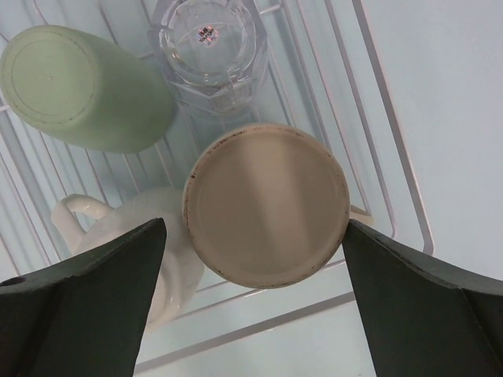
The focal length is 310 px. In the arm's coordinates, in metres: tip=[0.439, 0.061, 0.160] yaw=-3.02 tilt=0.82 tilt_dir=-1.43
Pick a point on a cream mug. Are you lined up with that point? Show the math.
Cream mug: pixel (268, 211)
Where the gripper would land if lowered vertically: (252, 224)
Gap right in the image ≈ 0.008 m
Gap up in the image ≈ 0.007 m
Image right, in the arm's axes = (cos(yaw), sin(yaw)) = (cos(-3.02), sin(-3.02)) = (-0.993, -0.121)
Image up, in the arm's axes = (-sin(yaw), cos(yaw)) = (0.121, -0.993)
Move = gap right × image right + gap up × image up = 0.008 × (-0.993, -0.121) + 0.007 × (0.121, -0.993) = (-0.007, -0.008) m
New position = tip + move = (0.439, 0.061) + (-0.007, -0.008) = (0.432, 0.053) m
Length of the move = √((-0.007)² + (-0.008)²) = 0.011 m
Lined up (within 0.02 m)? 0.011 < 0.02, so yes
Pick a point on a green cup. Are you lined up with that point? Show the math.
Green cup: pixel (71, 82)
Where the gripper would land if lowered vertically: (252, 224)
Gap right in the image ≈ -0.090 m
Gap up in the image ≈ 0.070 m
Image right, in the arm's axes = (cos(yaw), sin(yaw)) = (cos(-3.02), sin(-3.02)) = (-0.993, -0.121)
Image up, in the arm's axes = (-sin(yaw), cos(yaw)) = (0.121, -0.993)
Move = gap right × image right + gap up × image up = -0.090 × (-0.993, -0.121) + 0.070 × (0.121, -0.993) = (0.098, -0.059) m
New position = tip + move = (0.439, 0.061) + (0.098, -0.059) = (0.537, 0.002) m
Length of the move = √(0.098² + (-0.059)²) = 0.114 m
Lined up (within 0.02 m)? 0.114 ≥ 0.02, so no
